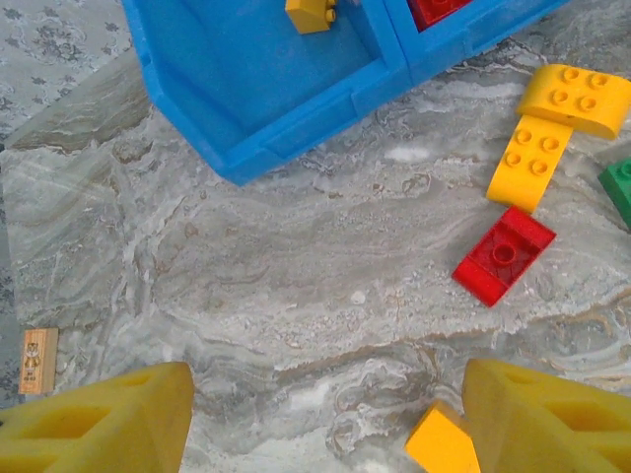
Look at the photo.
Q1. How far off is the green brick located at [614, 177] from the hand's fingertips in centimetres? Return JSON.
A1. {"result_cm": 23.2}

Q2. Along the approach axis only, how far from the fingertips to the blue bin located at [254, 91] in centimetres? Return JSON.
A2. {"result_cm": 30.6}

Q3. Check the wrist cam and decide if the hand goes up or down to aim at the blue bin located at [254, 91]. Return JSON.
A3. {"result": "up"}

